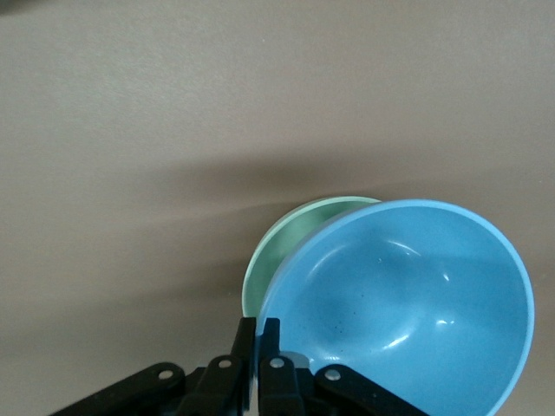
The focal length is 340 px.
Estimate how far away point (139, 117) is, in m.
0.22
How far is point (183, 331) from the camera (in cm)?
26.9
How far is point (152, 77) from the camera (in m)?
0.22
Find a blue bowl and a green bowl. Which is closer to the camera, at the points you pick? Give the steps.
Blue bowl: at (408, 303), depth ≈ 20.4 cm
Green bowl: at (276, 251), depth ≈ 22.9 cm
Depths: 20.4 < 22.9
Closer: blue bowl
